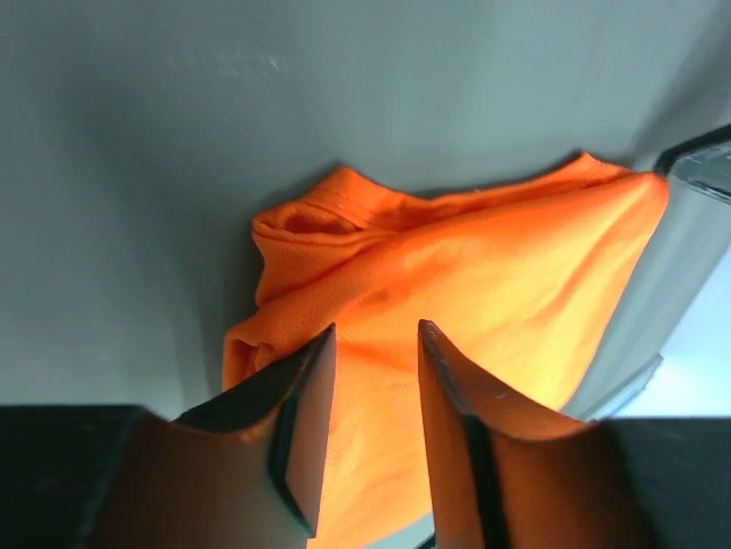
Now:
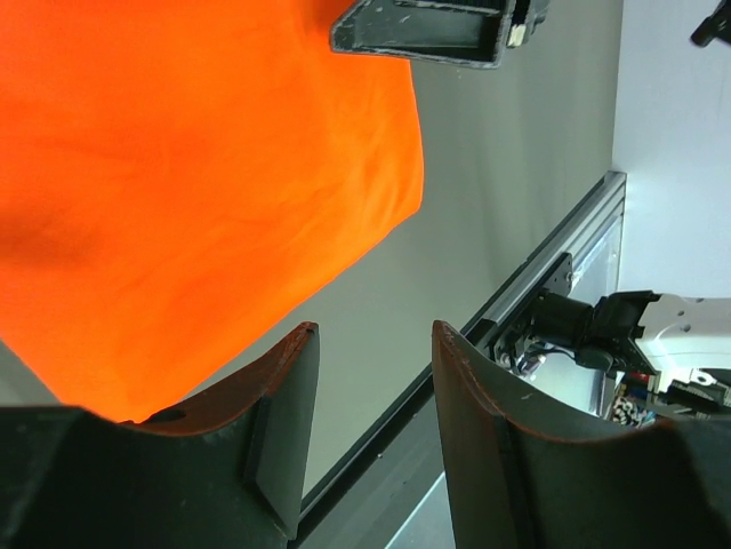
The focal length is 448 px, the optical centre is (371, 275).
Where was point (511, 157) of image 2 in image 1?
[609, 348]
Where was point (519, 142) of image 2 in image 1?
[620, 337]
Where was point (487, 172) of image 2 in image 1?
hidden
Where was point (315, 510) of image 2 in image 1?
out of view
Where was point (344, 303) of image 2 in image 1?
hidden
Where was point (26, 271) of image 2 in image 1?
hidden
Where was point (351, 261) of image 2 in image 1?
hidden
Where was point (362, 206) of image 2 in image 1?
hidden
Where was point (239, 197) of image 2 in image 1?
hidden
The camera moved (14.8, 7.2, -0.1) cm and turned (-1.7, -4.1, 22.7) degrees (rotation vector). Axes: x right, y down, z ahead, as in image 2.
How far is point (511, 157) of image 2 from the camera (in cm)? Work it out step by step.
In image 1: (609, 348)
Lens distortion: small
Without the rotation = (609, 348) rotated by (1.7, 4.1, -22.7) degrees = (658, 230)
Disparity in x = 658 - 511 = 147 px
Pixels from centre = 658 - 371 = 287 px
Depth = (focal length * move right - pixels from centre * move ahead) / disparity = (448 * 14.8 - 287 * (-0.1)) / 147 = (6630.4 - (-28.7)) / 147 = 6659.1 / 147 = 45.3 cm
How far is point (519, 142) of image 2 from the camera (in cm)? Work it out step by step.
In image 1: (620, 337)
Lens distortion: small
Without the rotation = (620, 337) rotated by (1.7, 4.1, -22.7) degrees = (665, 215)
Disparity in x = 665 - 519 = 146 px
Pixels from centre = 665 - 371 = 294 px
Depth = (focal length * move right - pixels from centre * move ahead) / disparity = (448 * 14.8 - 294 * (-0.1)) / 146 = (6630.4 - (-29.4)) / 146 = 6659.8 / 146 = 45.6 cm
